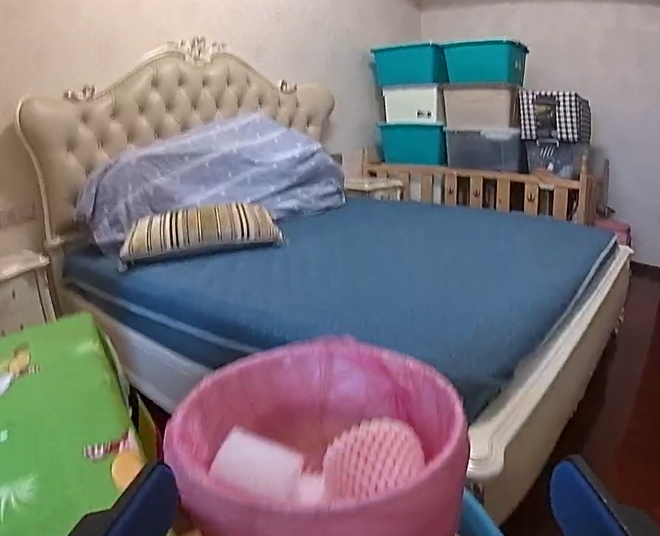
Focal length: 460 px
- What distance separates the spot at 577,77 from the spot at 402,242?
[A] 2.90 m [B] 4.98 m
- [A]
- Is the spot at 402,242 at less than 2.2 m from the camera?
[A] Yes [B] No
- [A]
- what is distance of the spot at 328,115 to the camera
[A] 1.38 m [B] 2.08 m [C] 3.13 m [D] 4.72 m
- [C]
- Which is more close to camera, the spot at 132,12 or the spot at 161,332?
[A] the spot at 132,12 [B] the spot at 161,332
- [B]
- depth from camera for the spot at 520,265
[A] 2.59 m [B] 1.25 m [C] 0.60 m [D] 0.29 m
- [B]
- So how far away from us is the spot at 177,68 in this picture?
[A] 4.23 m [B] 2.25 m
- [B]
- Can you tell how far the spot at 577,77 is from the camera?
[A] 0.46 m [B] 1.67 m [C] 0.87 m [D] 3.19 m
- [D]
